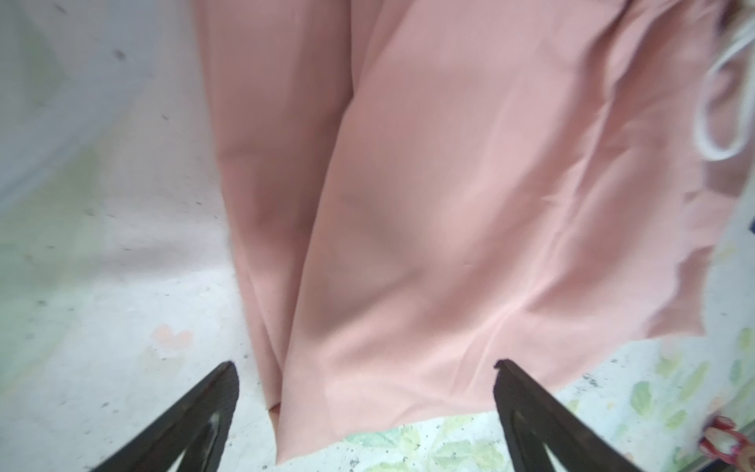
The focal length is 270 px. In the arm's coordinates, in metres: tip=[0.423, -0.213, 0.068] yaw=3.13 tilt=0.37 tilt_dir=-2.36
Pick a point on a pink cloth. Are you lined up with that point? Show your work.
Pink cloth: at (473, 212)
Where the gripper would land: (338, 304)
Offset right in the picture ≈ 0.041 m
Offset up in the picture ≈ 0.054 m
Picture right, in the arm's axes = (cos(yaw), sin(yaw)) = (cos(3.13), sin(3.13)) = (-1.000, 0.012)
Picture up, in the arm's axes = (-sin(yaw), cos(yaw)) = (-0.012, -1.000)
Move = offset right * picture right + offset up * picture up = 0.041 * (-1.000, 0.012) + 0.054 * (-0.012, -1.000) = (-0.042, -0.054) m
Target = tip + move = (0.423, -0.213) + (-0.042, -0.054) = (0.381, -0.267) m
Length of the move = sqrt((-0.042)^2 + (-0.054)^2) = 0.068 m
Lined up (within 0.02 m)? 0.068 >= 0.02, so no
